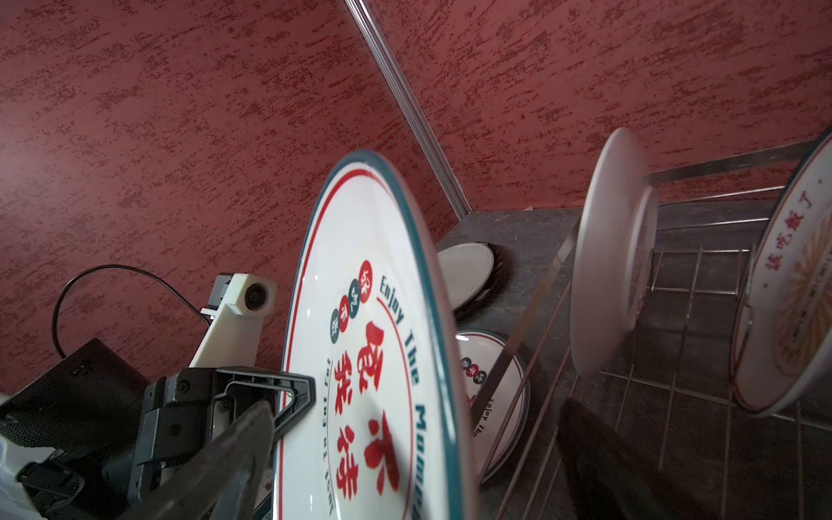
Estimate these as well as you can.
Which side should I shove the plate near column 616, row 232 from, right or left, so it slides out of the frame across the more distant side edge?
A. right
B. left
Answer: A.
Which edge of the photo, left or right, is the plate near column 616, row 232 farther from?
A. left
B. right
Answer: A.
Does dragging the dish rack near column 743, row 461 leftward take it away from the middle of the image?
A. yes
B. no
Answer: B.
